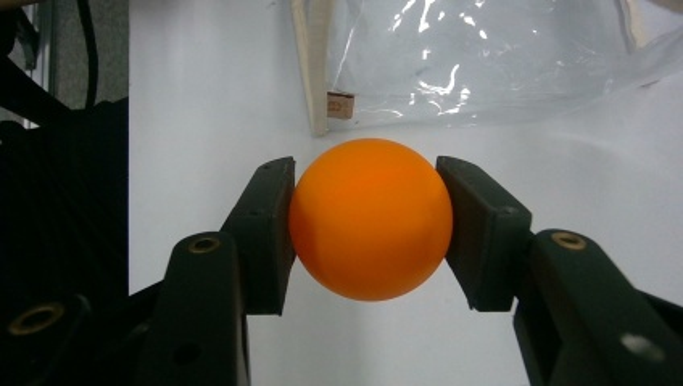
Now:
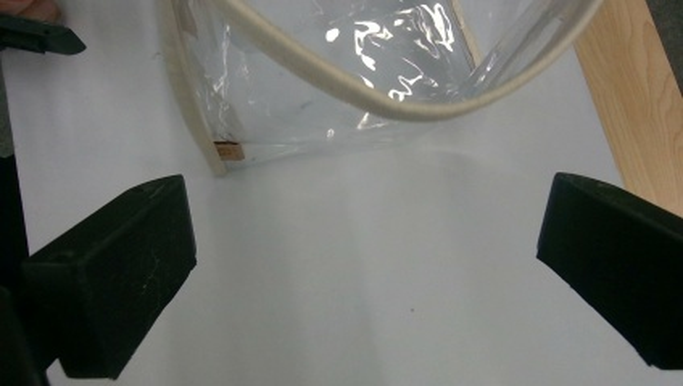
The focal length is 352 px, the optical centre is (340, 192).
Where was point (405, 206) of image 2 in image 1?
[521, 196]
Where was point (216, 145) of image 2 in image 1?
[329, 97]
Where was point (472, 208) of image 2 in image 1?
[605, 210]
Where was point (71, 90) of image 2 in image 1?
[186, 35]
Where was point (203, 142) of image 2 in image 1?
[316, 92]
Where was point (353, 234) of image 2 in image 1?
hidden
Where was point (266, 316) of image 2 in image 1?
hidden
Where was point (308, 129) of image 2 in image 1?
[420, 97]
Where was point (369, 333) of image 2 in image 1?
[460, 332]
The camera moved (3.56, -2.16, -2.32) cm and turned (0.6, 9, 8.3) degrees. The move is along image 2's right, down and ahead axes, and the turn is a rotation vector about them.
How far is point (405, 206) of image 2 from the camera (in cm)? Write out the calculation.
Same point in image 1: (521, 196)
Lens distortion: small
With the camera's turn undone = (521, 196) rotated by (-0.6, -9, -8.3) degrees = (455, 179)
Disparity in x = 455 - 405 = 50 px
Pixels from centre = 455 - 340 = 115 px
Depth = (focal length * move right - pixels from centre * move ahead) / disparity = (352 * 3.56 - 115 * (-2.32)) / 50 = (1253.12 - (-266.8)) / 50 = 1519.92 / 50 = 30.4 cm
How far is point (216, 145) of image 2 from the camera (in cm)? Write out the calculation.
Same point in image 1: (329, 97)
Lens distortion: small
With the camera's turn undone = (329, 97) rotated by (-0.6, -9, -8.3) degrees = (260, 106)
Disparity in x = 260 - 216 = 44 px
Pixels from centre = 260 - 340 = -80 px
Depth = (focal length * move right - pixels from centre * move ahead) / disparity = (352 * 3.56 - (-80) * (-2.32)) / 44 = (1253.12 - 185.6) / 44 = 1067.52 / 44 = 24.3 cm
